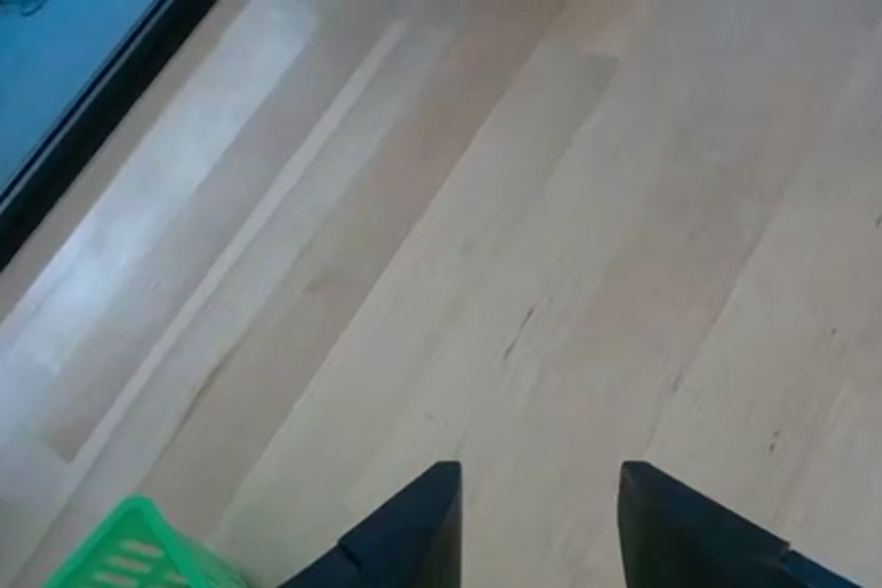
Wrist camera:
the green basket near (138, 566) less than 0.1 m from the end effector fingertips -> no
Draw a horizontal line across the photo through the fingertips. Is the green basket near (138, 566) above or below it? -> below
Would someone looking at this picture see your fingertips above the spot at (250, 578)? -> yes
